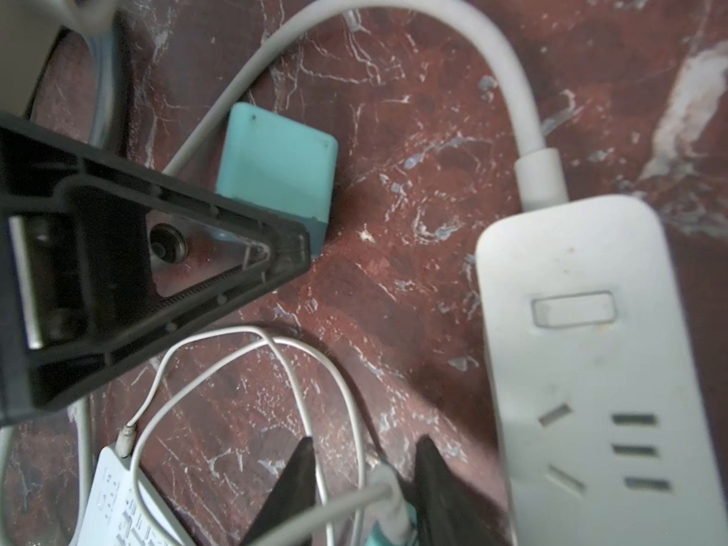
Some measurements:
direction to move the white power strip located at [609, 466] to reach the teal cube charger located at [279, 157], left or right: left
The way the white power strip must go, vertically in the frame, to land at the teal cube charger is up.
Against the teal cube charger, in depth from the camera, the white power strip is closer.
